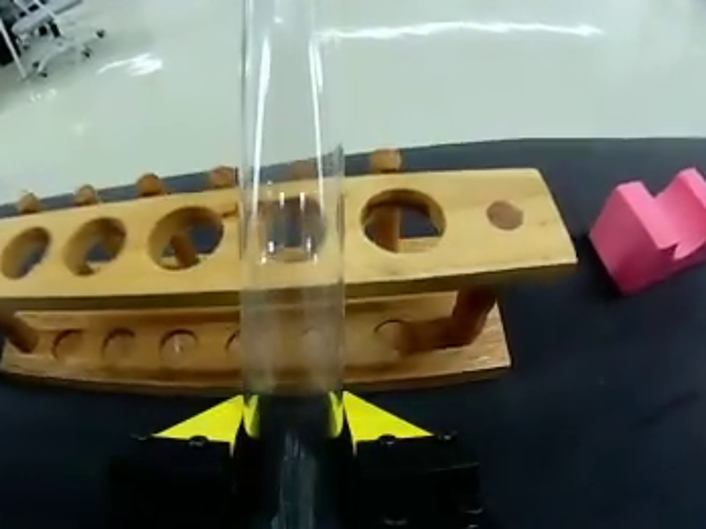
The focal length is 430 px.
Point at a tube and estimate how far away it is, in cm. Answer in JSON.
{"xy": [289, 175], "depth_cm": 9.1}
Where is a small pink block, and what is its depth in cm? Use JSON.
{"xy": [646, 236], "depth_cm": 15.1}
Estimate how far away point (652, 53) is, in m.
1.919
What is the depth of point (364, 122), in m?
1.589
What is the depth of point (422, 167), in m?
0.239
